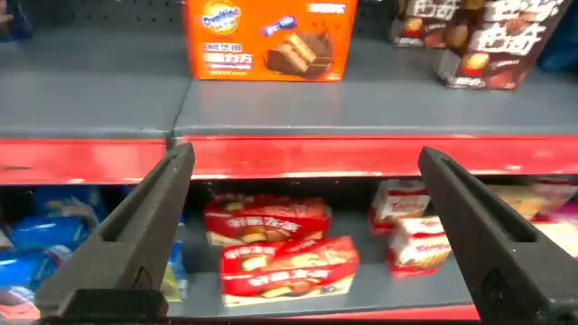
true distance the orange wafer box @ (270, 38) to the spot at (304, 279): 0.403 meters
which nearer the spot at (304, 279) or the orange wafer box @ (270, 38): The orange wafer box @ (270, 38)
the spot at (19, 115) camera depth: 0.276 meters
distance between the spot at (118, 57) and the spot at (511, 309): 0.464 meters
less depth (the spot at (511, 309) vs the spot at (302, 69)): The spot at (511, 309)
